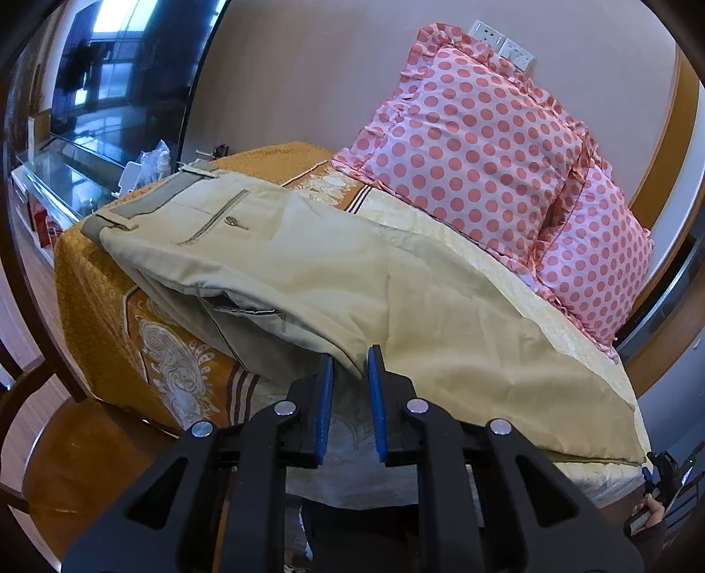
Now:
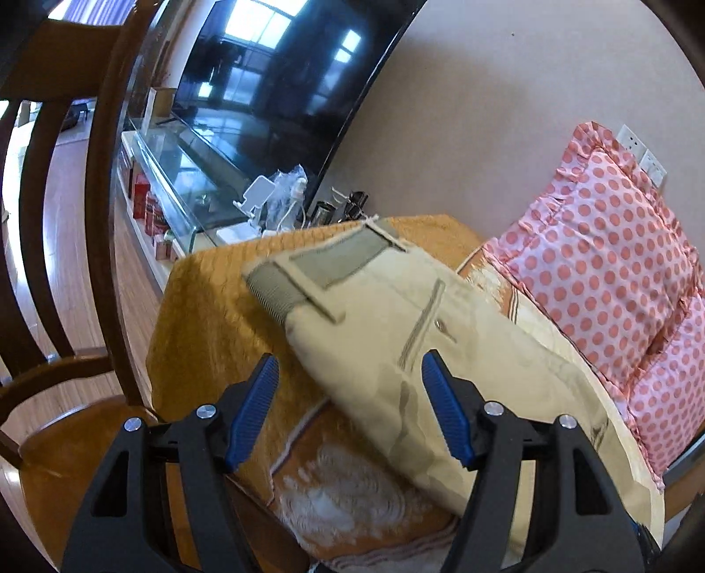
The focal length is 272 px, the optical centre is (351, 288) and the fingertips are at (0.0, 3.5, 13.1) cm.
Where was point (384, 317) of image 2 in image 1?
[176, 225]
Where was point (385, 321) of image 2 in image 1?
[173, 228]
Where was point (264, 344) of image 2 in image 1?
[99, 268]
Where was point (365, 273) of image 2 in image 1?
[170, 202]
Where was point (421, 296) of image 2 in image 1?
[216, 205]
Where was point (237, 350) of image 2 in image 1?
[91, 283]
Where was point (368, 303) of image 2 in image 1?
[163, 218]
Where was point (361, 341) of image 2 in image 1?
[146, 236]
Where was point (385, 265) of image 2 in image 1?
[189, 192]
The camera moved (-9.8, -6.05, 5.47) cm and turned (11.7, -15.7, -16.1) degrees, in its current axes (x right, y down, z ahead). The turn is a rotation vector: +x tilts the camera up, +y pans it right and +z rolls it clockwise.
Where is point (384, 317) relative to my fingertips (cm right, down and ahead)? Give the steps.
Same point in image 1: (176, 225)
Lens distortion: too large to triangulate
Estimated depth ≈ 17.6 cm
Right of the camera = (x - centre x) · depth / focal length = (384 - 351) · 17.6 / 272 = 2.1 cm
Down from the camera = (y - centre y) · depth / focal length = (317 - 288) · 17.6 / 272 = 1.9 cm
Offset = (right, down, depth) - fingertips = (2.1, 1.9, 17.6) - (0.0, 3.5, 13.1) = (2.1, -1.6, 4.5) cm
Would the fingertips close on that exact spot? no
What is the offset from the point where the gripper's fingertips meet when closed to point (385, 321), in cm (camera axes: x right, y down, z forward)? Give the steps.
Same point in image 1: (173, 228)
Lens distortion: too large to triangulate
Estimated depth ≈ 17.3 cm
Right of the camera = (x - centre x) · depth / focal length = (385 - 351) · 17.3 / 272 = 2.2 cm
Down from the camera = (y - centre y) · depth / focal length = (321 - 288) · 17.3 / 272 = 2.1 cm
Offset = (right, down, depth) - fingertips = (2.2, 2.1, 17.3) - (0.0, 3.5, 13.1) = (2.2, -1.4, 4.2) cm
Would the fingertips close on that exact spot? no
